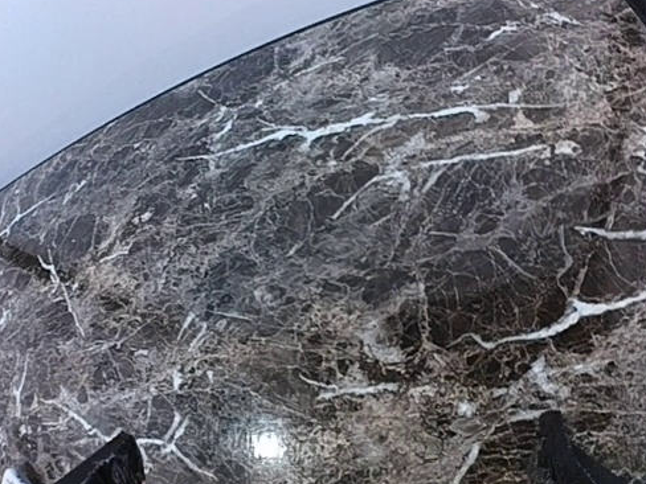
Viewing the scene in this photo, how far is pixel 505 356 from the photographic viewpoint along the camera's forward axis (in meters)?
0.218

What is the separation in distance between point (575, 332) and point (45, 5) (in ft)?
1.861

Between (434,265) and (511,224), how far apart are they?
0.168ft

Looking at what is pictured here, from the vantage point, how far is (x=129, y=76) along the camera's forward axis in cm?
49.4

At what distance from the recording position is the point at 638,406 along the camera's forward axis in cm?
17.5

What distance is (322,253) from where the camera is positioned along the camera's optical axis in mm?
295

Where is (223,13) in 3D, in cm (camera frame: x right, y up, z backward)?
(-10.6, 24.0, -42.9)

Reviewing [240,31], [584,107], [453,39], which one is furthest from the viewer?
[240,31]

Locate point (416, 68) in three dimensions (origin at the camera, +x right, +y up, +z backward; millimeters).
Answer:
(72, 135, -330)

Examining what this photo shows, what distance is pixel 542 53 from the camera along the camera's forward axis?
285 millimetres

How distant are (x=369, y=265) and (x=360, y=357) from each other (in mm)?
58

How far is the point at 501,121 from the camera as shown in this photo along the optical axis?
278 mm

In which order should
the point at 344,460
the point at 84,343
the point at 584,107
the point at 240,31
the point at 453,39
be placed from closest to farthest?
1. the point at 344,460
2. the point at 584,107
3. the point at 453,39
4. the point at 84,343
5. the point at 240,31

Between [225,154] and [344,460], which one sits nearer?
[344,460]

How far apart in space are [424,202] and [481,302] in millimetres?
75

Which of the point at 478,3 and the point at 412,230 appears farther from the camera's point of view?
the point at 478,3

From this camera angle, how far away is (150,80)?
19.78 inches

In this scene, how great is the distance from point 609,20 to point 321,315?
308 millimetres

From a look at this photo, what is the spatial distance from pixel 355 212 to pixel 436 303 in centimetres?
8.5

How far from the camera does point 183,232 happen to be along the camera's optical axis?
0.364 metres

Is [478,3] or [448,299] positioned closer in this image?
[448,299]

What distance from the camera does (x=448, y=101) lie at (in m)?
0.304

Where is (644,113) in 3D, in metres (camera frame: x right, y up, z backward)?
(0.206, 0.082, -0.232)
